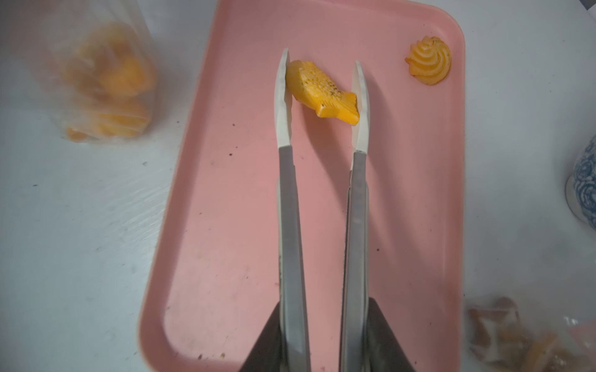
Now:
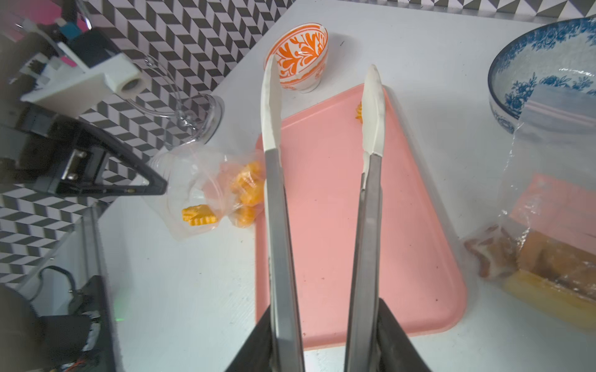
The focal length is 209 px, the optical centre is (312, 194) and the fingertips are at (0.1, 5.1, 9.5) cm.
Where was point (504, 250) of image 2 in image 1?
[515, 342]
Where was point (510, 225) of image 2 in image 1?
[532, 317]
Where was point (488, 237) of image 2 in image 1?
[494, 310]
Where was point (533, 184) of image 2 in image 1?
out of view
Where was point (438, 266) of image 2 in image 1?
[432, 321]
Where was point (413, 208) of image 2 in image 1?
[431, 238]
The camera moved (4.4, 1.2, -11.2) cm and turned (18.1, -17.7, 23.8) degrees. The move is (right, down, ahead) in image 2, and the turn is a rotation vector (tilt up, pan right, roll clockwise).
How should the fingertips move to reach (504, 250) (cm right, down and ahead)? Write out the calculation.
Same point in image 1: (515, 342)
Lens distortion: small
Corrected for the turn = (515, 342) rotated by (-18.1, 17.7, -23.8) degrees = (1012, 400)
Parallax in x = 1012 − 504 = 508 px
Pixels from centre = 1012 − 312 = 700 px
Depth = (focal length × move right − pixels from centre × move ahead) / parallax = (209 × 4.4 − 700 × (-11.2)) / 508 = (919.6 − (-7840)) / 508 = 8759.6 / 508 = 17.2 cm
Right of the camera ≈ 15.8 cm
Down from the camera ≈ 4.3 cm
Offset = (right, down, depth) − fingertips = (15.8, 4.3, 17.2) − (0.1, 5.1, 9.5) = (15.7, -0.8, 7.7) cm
Between the fingers? no
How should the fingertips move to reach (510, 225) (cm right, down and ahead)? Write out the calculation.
Same point in image 1: (532, 317)
Lens distortion: small
Corrected for the turn = (532, 317) rotated by (-18.1, 17.7, -23.8) degrees = (987, 325)
Parallax in x = 987 − 510 = 477 px
Pixels from centre = 987 − 312 = 675 px
Depth = (focal length × move right − pixels from centre × move ahead) / parallax = (209 × 4.4 − 675 × (-11.2)) / 477 = (919.6 − (-7560)) / 477 = 8479.6 / 477 = 17.8 cm
Right of the camera ≈ 16.8 cm
Down from the camera ≈ 2.5 cm
Offset = (right, down, depth) − fingertips = (16.8, 2.5, 17.8) − (0.1, 5.1, 9.5) = (16.7, -2.6, 8.3) cm
Between the fingers? no
